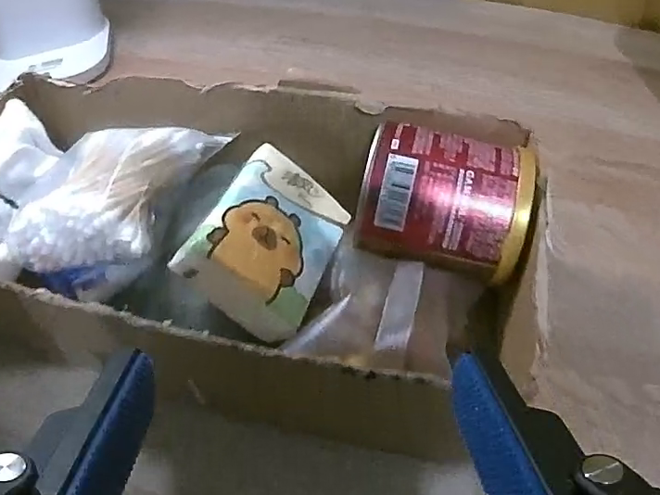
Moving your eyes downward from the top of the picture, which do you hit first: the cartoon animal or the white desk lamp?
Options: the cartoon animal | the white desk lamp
the white desk lamp
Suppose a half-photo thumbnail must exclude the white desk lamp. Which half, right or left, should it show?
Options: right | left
right
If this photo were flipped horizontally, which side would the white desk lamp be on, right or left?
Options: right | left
right
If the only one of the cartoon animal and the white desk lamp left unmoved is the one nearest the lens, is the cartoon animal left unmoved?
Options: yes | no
yes
